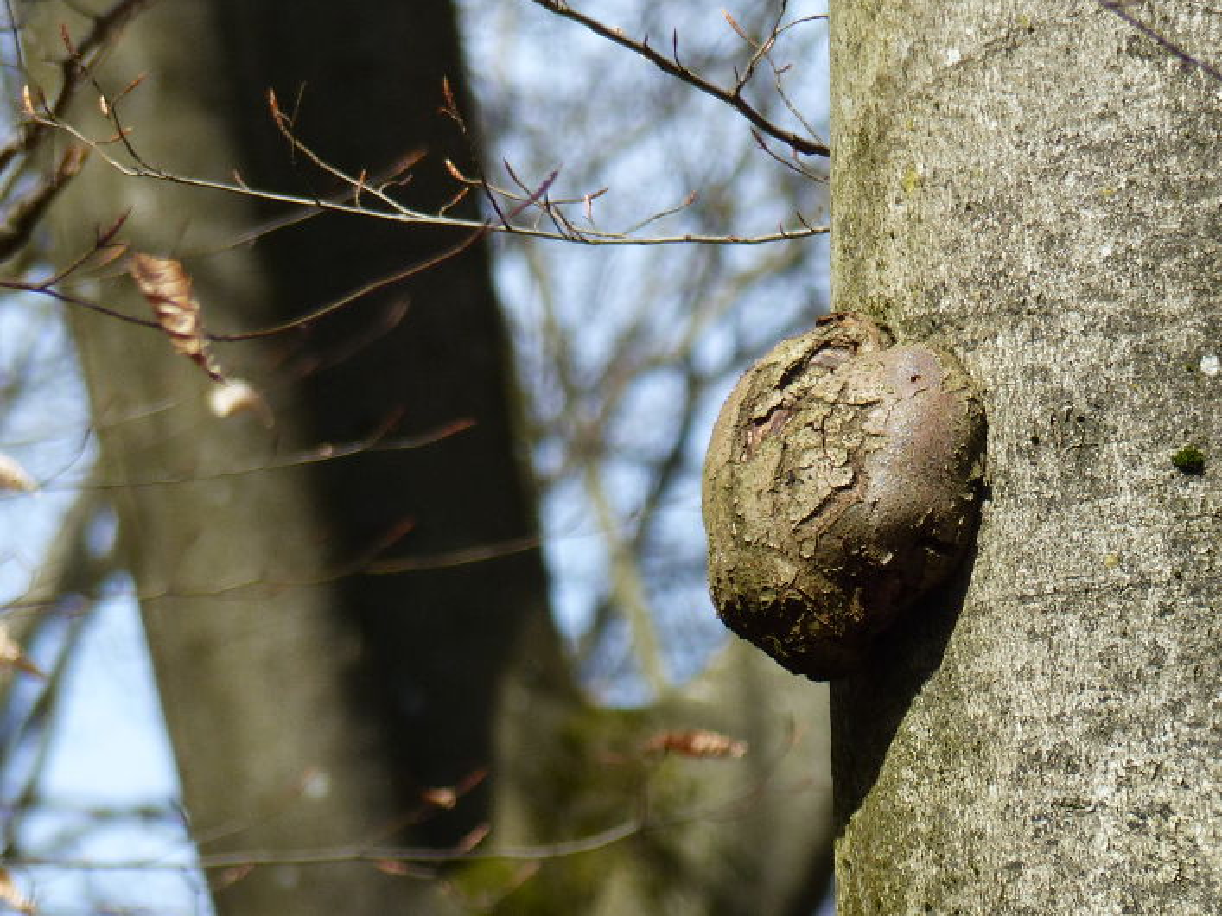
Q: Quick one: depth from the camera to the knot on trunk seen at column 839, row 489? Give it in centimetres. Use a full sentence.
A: The range from the camera to the knot on trunk seen at column 839, row 489 is 86.0 centimetres.
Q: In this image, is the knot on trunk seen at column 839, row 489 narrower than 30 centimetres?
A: Yes.
